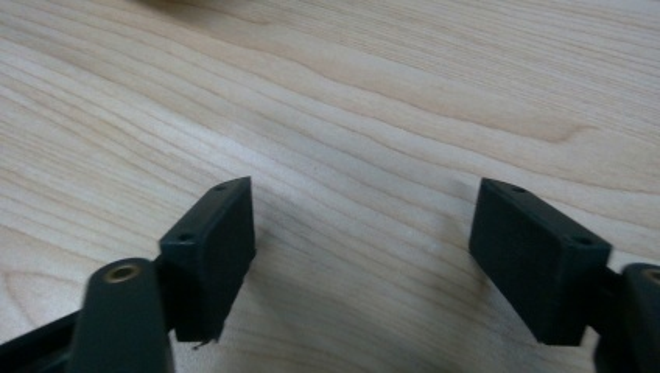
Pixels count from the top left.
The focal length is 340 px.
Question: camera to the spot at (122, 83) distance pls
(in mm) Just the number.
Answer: 136

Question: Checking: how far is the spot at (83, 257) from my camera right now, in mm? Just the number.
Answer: 105

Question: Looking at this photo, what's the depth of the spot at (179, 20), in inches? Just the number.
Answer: 6.0

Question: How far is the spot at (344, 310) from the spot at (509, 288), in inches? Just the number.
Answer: 1.7

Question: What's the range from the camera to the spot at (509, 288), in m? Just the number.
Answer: 0.077

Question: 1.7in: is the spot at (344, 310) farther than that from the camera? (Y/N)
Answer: Y

